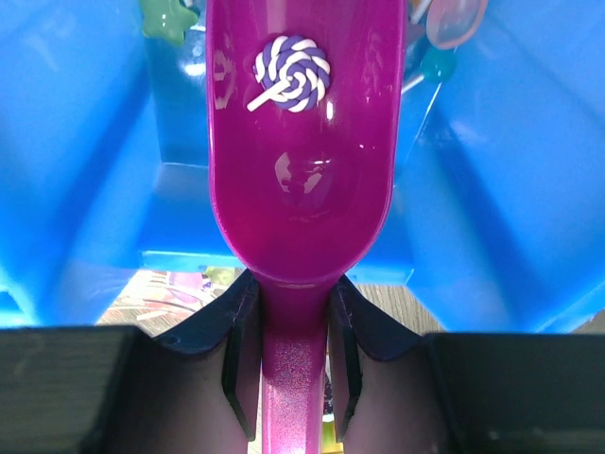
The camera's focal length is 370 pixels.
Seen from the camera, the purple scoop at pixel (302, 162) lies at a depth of 13 cm.
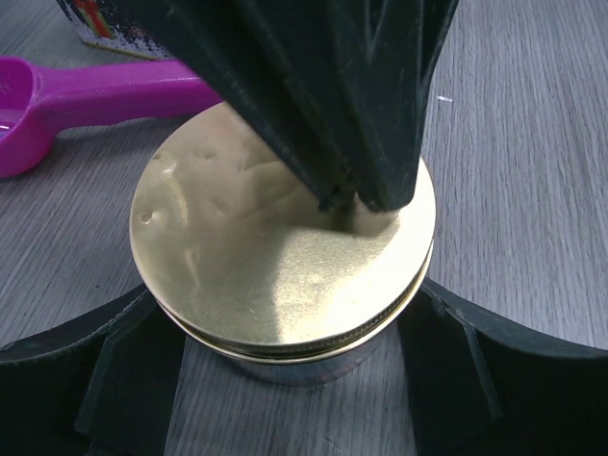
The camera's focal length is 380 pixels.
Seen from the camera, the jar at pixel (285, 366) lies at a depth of 9 cm.
